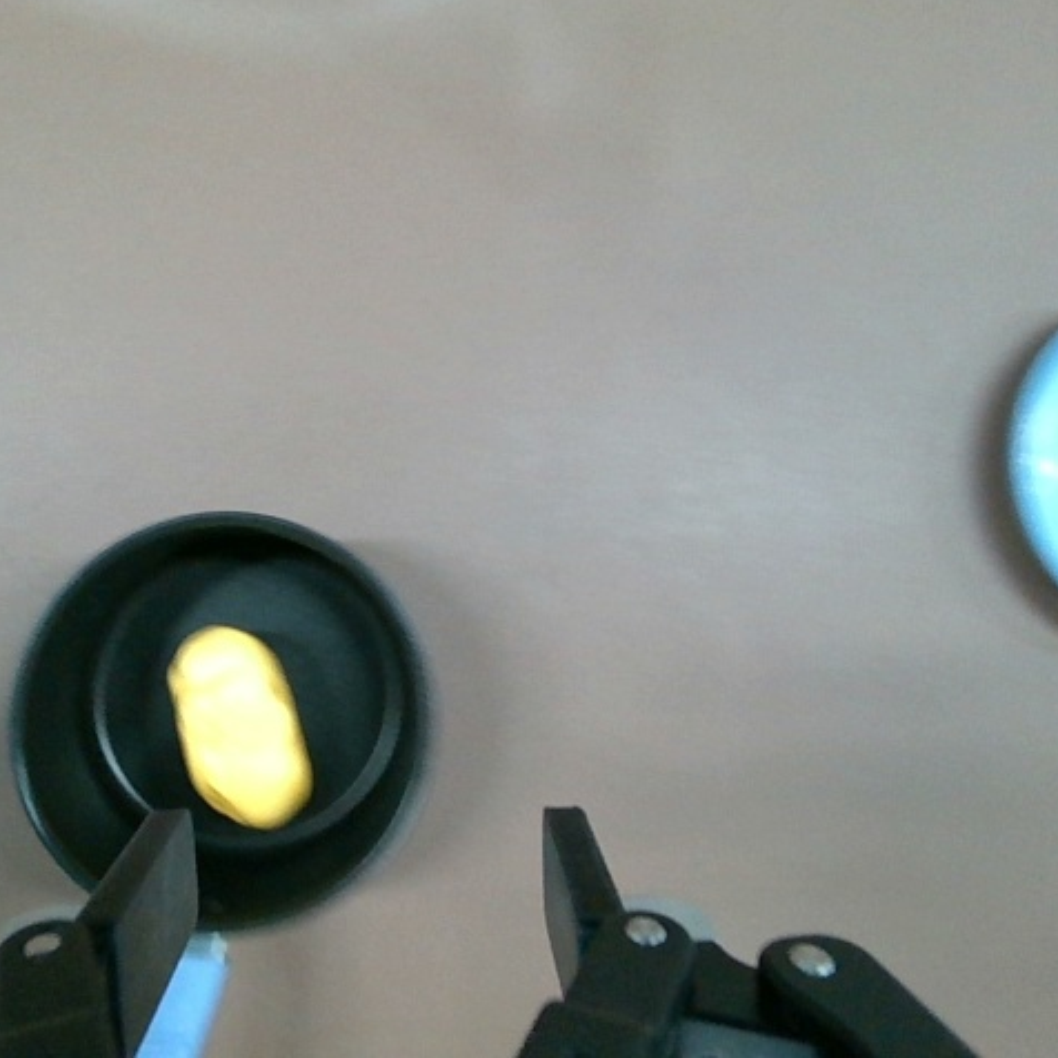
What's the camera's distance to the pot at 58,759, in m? Approximately 0.375 metres
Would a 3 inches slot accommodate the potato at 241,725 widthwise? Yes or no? Yes
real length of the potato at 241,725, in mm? Approximately 89 millimetres
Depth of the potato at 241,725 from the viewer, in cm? Approximately 37.1 centimetres
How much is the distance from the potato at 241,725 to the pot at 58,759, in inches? Approximately 3.3 inches
